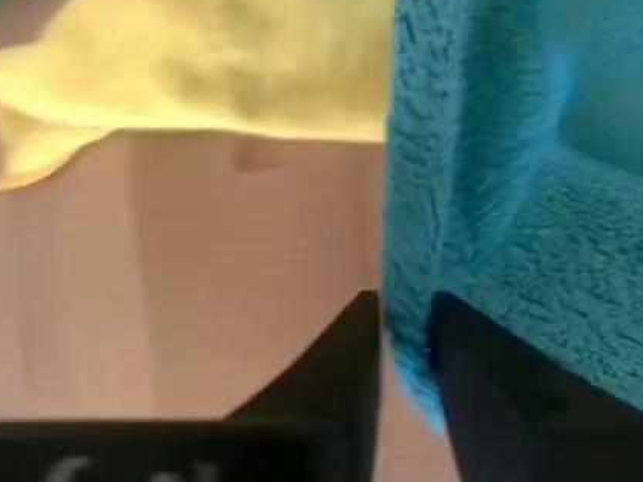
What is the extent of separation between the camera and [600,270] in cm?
11.9

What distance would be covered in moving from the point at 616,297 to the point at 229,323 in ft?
0.422

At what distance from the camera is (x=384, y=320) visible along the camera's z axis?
96mm

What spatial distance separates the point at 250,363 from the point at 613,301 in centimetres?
12.2

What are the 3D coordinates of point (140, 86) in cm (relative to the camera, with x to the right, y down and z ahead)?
(-6.1, -5.2, 17.4)

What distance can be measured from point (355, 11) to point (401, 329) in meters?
0.106

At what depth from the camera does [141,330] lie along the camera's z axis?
204 mm

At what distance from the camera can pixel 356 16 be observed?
154 millimetres

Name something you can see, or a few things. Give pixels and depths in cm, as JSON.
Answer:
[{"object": "yellow towel", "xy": [200, 48], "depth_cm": 16.8}]

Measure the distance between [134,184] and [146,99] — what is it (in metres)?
0.039

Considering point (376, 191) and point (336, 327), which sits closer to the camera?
point (336, 327)

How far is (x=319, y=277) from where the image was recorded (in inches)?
6.76

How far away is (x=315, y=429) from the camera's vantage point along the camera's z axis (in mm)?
34

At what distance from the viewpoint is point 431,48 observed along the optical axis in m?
0.093

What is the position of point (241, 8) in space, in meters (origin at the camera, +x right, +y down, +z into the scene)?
(-0.026, -0.076, 0.163)

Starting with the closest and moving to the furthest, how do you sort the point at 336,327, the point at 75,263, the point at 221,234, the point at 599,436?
the point at 599,436 < the point at 336,327 < the point at 221,234 < the point at 75,263

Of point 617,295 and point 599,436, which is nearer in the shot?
point 599,436

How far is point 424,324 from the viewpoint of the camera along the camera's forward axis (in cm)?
9.6
